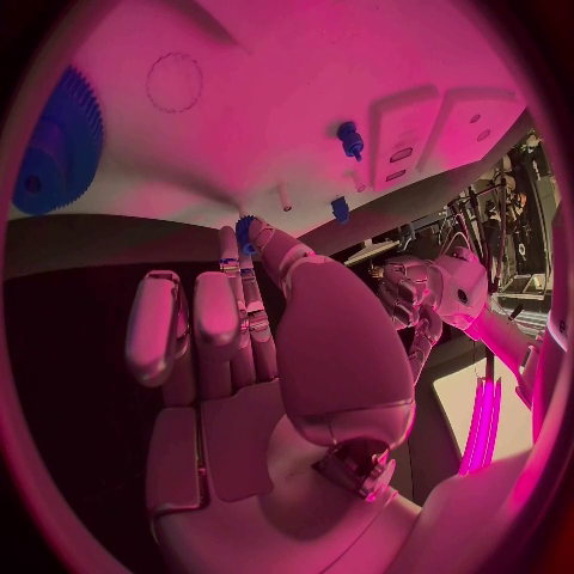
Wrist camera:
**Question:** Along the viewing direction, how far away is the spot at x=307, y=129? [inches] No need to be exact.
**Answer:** Somewhere near 3 inches.

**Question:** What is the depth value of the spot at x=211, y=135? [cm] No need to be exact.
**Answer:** Close to 6 centimeters.

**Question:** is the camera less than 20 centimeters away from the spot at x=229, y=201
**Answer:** yes

